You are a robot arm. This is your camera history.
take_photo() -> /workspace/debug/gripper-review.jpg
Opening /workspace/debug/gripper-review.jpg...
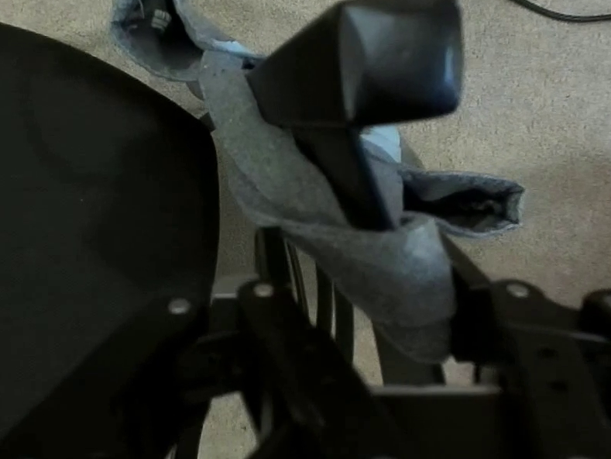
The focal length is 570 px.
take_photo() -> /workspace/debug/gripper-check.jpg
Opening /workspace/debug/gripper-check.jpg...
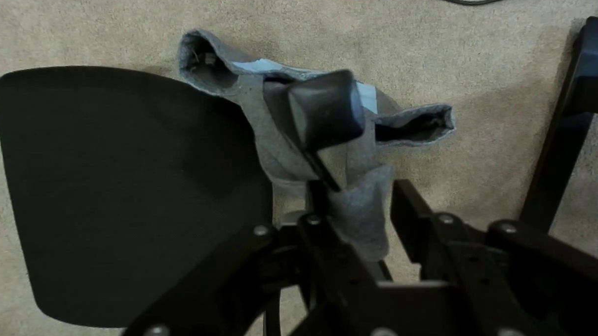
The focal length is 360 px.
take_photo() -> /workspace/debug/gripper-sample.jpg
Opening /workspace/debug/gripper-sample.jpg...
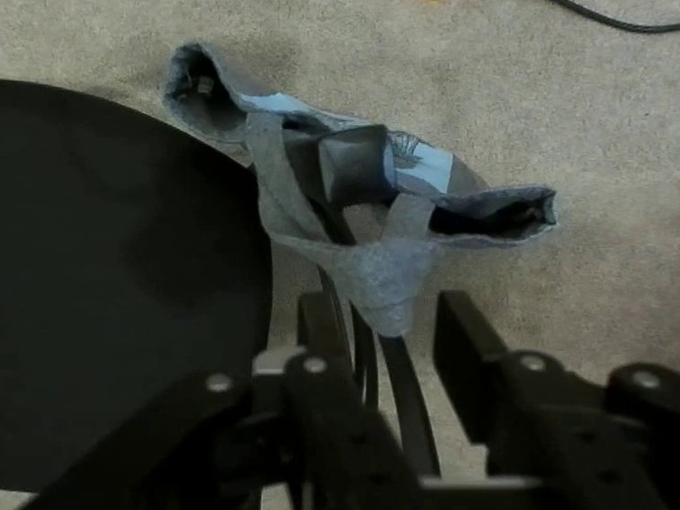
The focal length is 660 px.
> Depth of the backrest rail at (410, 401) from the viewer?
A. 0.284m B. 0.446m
A
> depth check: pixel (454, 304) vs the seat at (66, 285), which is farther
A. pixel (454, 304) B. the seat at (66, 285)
B
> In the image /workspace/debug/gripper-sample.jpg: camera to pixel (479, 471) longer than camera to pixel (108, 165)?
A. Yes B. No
A
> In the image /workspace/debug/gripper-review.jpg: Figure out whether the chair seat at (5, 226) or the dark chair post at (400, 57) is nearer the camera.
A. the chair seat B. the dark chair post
B
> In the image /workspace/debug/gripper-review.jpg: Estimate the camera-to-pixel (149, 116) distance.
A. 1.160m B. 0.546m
B
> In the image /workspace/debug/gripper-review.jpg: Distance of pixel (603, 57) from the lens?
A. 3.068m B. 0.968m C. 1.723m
B
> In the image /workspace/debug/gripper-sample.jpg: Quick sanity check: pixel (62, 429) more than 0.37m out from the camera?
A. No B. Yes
B
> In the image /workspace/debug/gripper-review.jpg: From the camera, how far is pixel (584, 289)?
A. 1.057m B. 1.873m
A
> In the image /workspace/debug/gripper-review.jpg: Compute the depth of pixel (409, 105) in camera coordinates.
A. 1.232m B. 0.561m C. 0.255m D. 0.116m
D
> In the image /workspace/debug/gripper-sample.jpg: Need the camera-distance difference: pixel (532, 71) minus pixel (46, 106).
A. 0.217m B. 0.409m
B
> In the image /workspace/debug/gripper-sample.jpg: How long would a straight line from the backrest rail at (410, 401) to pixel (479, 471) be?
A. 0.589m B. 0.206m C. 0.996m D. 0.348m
C
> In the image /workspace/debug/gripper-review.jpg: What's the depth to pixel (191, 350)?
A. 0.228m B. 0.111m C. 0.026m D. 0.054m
B
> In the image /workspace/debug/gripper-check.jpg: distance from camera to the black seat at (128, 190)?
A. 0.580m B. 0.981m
A
